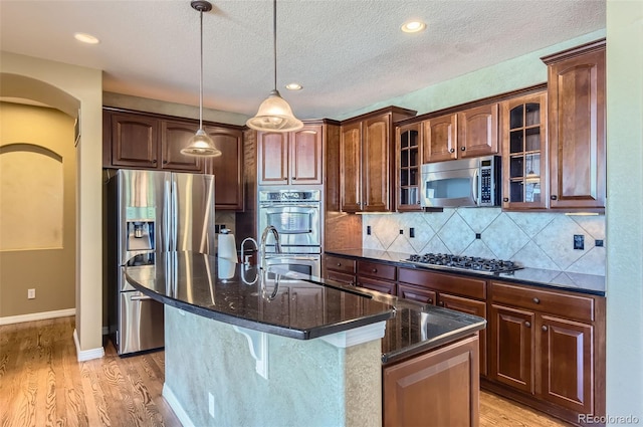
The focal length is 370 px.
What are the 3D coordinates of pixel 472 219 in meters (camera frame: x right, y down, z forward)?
(1.45, 0.06, 3.53)

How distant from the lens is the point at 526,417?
251cm

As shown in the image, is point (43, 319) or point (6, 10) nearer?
point (6, 10)

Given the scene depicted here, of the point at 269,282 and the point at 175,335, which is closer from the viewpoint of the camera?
the point at 269,282

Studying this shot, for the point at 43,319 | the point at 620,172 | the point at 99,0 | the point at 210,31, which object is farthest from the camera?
the point at 43,319

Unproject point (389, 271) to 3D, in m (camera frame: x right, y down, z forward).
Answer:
(0.66, 0.56, 3.56)

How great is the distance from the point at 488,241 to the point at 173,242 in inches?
122

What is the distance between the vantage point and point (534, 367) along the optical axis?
99.9 inches

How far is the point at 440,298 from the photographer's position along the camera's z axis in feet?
10.1

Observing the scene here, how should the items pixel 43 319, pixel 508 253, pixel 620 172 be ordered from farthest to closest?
1. pixel 43 319
2. pixel 508 253
3. pixel 620 172

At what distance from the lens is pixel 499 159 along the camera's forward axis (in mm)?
2980

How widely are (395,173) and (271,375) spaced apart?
289 cm

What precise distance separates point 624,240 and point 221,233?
2030 millimetres

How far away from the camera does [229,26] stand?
8.66 ft

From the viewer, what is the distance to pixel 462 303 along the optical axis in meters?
2.93

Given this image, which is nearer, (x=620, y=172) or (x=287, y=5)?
(x=620, y=172)

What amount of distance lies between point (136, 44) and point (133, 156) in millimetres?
1365

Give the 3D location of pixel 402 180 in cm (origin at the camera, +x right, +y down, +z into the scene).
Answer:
(86, -35, 391)

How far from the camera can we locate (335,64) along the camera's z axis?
3.35m

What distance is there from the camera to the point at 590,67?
2398mm

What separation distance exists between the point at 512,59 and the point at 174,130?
11.5 ft

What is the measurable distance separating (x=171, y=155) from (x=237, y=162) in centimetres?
82

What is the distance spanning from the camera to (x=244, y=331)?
150 centimetres
